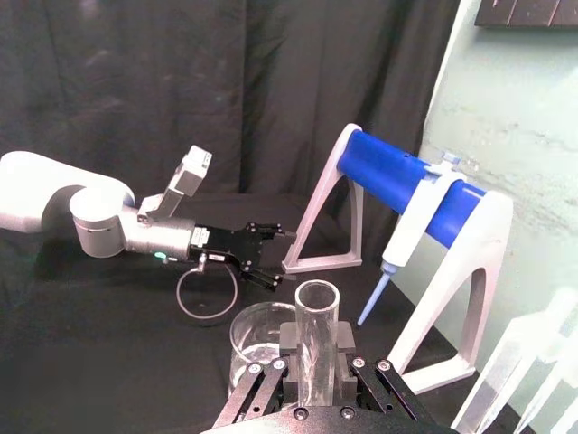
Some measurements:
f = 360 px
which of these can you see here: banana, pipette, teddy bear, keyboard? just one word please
pipette

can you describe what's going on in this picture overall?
a white robot arm with a black gripper reaches in from the left over a dark table, with a black curtain behind it. on the right there's a white and blue stand with a pipette hanging on it. at the bottom, another black gripper is around a clear glass tube, with a clear glass container next to it.

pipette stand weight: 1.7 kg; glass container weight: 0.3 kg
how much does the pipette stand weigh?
the pipette stand weighs 1.7 kg.

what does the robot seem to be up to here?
it looks like a lab task where a gripper is handling a clear glass tube near a pipette stand.

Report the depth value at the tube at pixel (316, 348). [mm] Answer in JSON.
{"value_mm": 133}

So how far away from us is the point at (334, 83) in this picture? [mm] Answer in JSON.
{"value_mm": 877}

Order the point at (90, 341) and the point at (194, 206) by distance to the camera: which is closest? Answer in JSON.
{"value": "point at (90, 341)"}

